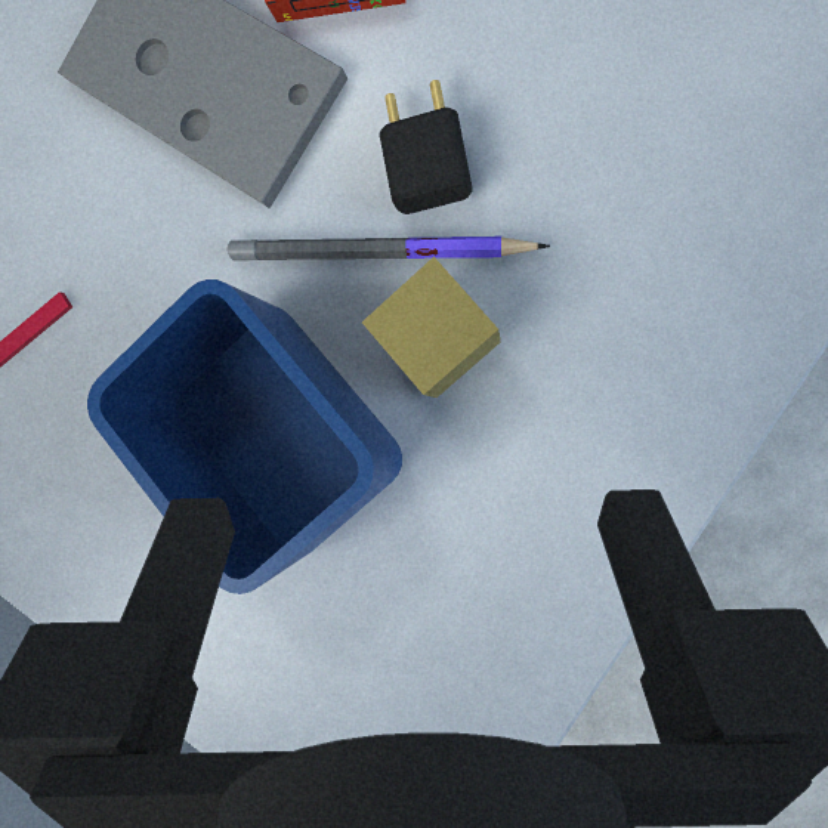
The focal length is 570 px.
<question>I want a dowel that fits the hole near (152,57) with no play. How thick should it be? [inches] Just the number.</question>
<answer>0.6</answer>
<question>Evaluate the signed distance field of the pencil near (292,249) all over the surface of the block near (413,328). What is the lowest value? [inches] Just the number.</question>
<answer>0.3</answer>
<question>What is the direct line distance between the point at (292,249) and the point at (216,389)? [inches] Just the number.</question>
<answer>2.8</answer>
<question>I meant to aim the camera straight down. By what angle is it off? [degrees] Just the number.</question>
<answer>10</answer>
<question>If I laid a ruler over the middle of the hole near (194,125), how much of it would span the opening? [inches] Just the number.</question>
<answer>0.6</answer>
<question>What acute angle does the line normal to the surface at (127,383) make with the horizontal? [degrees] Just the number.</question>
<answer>0</answer>
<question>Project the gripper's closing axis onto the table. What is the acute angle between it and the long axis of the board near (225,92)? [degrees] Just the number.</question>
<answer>35</answer>
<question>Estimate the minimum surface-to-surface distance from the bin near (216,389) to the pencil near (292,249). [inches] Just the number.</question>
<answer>0.8</answer>
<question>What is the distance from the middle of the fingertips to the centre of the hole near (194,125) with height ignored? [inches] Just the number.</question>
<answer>7.5</answer>
